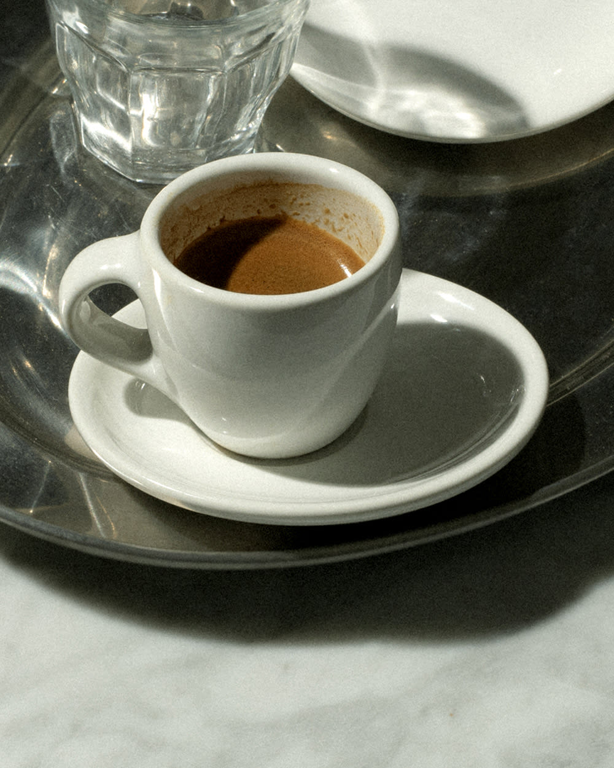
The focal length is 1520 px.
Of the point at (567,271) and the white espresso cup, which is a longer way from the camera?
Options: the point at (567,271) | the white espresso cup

the point at (567,271)

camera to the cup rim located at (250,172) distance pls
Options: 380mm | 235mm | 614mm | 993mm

380mm

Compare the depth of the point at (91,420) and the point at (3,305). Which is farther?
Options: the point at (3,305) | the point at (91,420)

the point at (3,305)

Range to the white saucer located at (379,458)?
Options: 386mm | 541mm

386mm

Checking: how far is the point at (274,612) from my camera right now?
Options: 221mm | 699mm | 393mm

393mm

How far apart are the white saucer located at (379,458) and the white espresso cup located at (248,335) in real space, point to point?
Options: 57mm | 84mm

57mm

